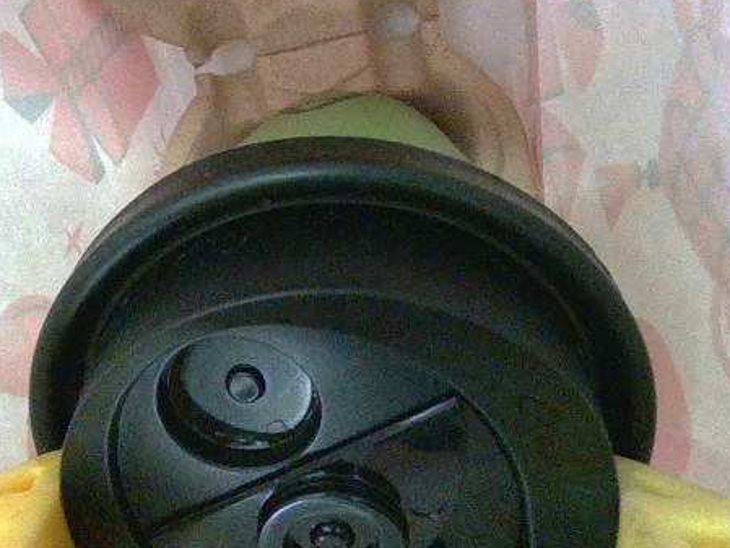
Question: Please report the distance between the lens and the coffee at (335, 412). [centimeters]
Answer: 7.3 cm

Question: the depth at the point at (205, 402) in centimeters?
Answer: 7.7 cm

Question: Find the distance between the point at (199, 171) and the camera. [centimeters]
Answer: 7.5 cm

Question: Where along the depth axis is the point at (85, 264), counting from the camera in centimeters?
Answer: 7.6 cm

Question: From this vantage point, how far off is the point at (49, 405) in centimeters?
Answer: 8.5 cm

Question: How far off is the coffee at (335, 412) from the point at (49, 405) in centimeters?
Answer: 4.2 cm

